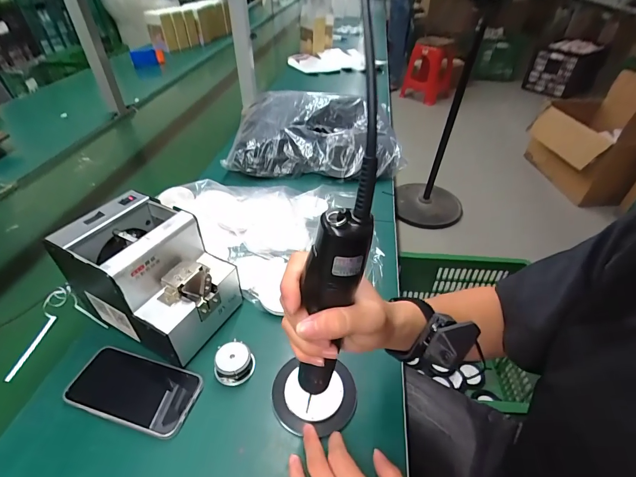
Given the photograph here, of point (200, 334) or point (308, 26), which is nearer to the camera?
point (200, 334)

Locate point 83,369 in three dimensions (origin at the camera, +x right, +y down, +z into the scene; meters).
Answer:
(-0.288, 0.161, 0.415)

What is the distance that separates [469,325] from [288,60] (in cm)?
151.5

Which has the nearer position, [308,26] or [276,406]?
[276,406]

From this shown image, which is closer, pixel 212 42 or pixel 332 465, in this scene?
pixel 332 465

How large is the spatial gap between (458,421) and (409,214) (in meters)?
1.431

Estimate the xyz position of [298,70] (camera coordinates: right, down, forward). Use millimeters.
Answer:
(-89, -765, 1536)

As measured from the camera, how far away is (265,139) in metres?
0.764

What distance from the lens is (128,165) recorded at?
115.0 cm

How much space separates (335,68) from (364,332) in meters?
1.515

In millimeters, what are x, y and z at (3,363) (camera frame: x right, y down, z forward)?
(-414, 164, 445)

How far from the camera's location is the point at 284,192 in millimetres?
662

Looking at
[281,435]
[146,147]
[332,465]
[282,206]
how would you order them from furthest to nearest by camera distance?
1. [146,147]
2. [282,206]
3. [281,435]
4. [332,465]

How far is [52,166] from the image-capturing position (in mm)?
830

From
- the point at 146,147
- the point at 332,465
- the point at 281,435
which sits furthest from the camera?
the point at 146,147

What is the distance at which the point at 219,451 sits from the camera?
1.190 ft

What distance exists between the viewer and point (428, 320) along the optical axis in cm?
33.2

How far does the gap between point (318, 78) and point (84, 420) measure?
1.507 m

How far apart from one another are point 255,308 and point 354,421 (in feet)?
0.663

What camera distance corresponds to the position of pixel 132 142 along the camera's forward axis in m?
1.119

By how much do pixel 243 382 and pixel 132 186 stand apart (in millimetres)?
1013

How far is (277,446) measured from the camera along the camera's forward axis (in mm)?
369

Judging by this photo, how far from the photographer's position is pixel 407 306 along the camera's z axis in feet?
1.117
